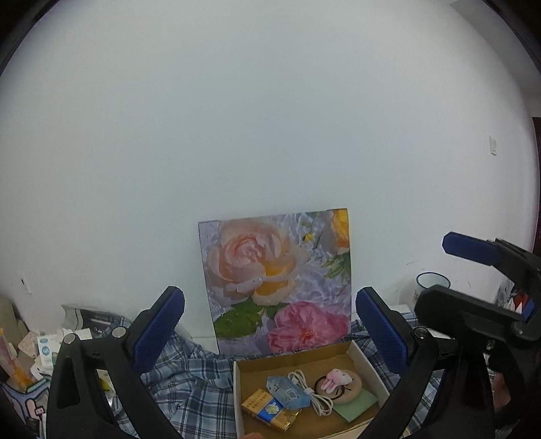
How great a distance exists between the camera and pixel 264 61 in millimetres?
337

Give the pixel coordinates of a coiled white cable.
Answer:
(312, 393)

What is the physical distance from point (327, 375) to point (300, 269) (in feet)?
0.685

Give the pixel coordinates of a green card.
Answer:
(356, 403)

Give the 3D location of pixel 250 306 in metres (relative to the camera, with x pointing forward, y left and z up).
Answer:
(0.387, 0.040, -0.155)

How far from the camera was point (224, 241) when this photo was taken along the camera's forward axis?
0.385m

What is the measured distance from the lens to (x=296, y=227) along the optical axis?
0.392 metres

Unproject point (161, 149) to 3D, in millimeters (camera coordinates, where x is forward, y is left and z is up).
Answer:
(351, 216, 155)

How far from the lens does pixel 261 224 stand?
1.276 feet

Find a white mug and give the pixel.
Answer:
(426,284)

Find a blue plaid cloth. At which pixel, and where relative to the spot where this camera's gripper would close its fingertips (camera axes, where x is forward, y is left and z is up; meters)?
(189, 385), offset (0.151, 0.149, -0.258)

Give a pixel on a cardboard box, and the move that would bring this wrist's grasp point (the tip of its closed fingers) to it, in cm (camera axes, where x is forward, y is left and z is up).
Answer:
[368, 368], offset (14.9, -17.6, -21.8)

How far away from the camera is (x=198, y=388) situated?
27.9 centimetres

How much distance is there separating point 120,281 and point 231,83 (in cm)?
50.6

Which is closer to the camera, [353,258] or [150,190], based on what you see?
[150,190]

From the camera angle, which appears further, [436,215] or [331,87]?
[436,215]

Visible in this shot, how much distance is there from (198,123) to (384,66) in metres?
0.498

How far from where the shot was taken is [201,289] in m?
0.418

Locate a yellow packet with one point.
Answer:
[266, 410]

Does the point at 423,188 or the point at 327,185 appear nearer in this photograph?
the point at 327,185

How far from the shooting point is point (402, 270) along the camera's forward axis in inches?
19.26

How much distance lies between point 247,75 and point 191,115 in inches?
5.51

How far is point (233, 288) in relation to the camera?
385 mm
